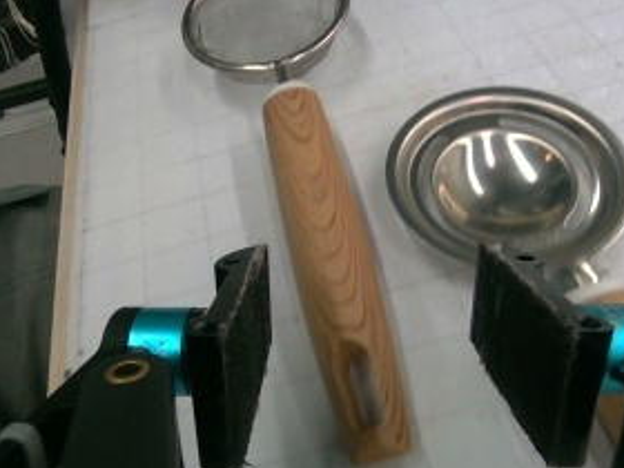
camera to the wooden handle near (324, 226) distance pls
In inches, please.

Around 5.6 in.

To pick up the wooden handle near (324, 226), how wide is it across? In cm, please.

roughly 2.2 cm

